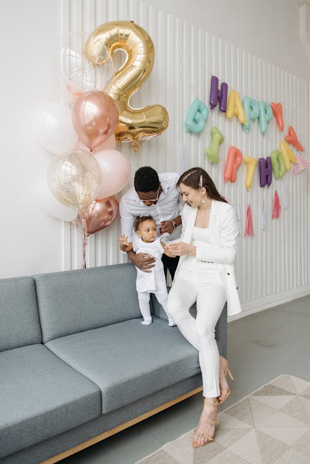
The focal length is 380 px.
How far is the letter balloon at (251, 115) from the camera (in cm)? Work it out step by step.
Edge pixels: (247, 96), (248, 130)
Physical span ≈ 37.5 cm
Span in pixels = √((248 − 247)² + (130 − 96)²) = 34 px
Depth = focal length × physical span ÷ span in pixels = 380 × 37.5 ÷ 34 = 419.1 cm
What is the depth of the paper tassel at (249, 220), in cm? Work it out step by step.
Edge pixels: (249, 204), (249, 236)
Physical span ≈ 36.0 cm
Span in pixels = 236 − 204 = 32 px
Depth = focal length × physical span ÷ span in pixels = 380 × 36.0 ÷ 32 = 427.5 cm
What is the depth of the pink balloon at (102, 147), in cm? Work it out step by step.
Edge pixels: (75, 147), (116, 142)
Physical span ≈ 28.8 cm
Span in pixels = √((116 − 75)² + (147 − 142)²) = 41 px
Depth = focal length × physical span ÷ span in pixels = 380 × 28.8 ÷ 41 = 266.9 cm
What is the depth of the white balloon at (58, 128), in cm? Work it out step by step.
Edge pixels: (55, 102), (55, 155)
Physical span ≈ 33.7 cm
Span in pixels = 155 − 102 = 53 px
Depth = focal length × physical span ÷ span in pixels = 380 × 33.7 ÷ 53 = 241.6 cm
